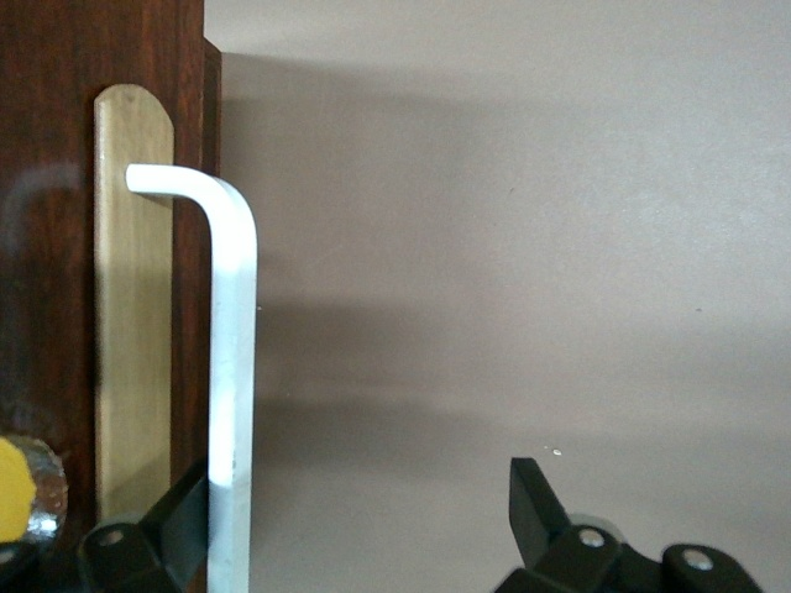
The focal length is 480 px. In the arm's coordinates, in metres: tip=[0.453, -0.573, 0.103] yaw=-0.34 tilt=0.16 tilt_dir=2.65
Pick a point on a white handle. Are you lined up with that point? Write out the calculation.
White handle: pixel (229, 371)
Where the gripper would land: (412, 396)
Gap right in the image ≈ -0.024 m
Gap up in the image ≈ 0.048 m
Image right, in the arm's axes = (cos(yaw), sin(yaw)) = (cos(-0.34), sin(-0.34)) = (0.943, -0.333)
Image up, in the arm's axes = (-sin(yaw), cos(yaw)) = (0.333, 0.943)
Move = gap right · image right + gap up · image up = -0.024 · (0.943, -0.333) + 0.048 · (0.333, 0.943) = (-0.007, 0.053) m
Goal = tip + move = (0.453, -0.573) + (-0.007, 0.053) = (0.446, -0.520) m
Length of the move = √((-0.007)² + 0.053²) = 0.053 m
Lined up (within 0.02 m)? 0.053 ≥ 0.02, so no
